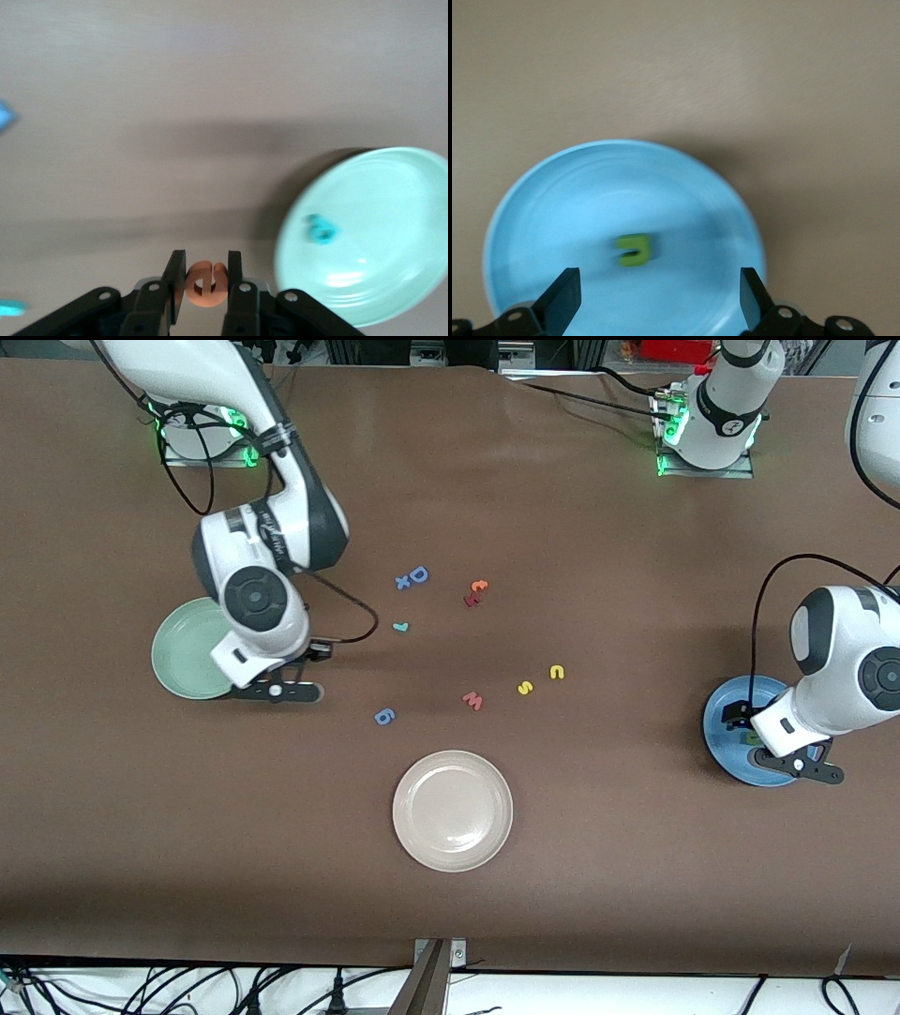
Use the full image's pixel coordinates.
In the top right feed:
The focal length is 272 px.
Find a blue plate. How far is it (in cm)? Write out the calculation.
Location: (558, 210)
Opposite edges: (485, 237), (760, 237)
Size in pixels = 760 - 485 = 275 px
Physical size ~ 19.0 cm
Depth = focal length * physical size / size in pixels = 272 * 19.0 / 275 = 18.8 cm
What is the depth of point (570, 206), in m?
0.20
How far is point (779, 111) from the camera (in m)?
0.19
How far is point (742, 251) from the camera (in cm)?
19.6
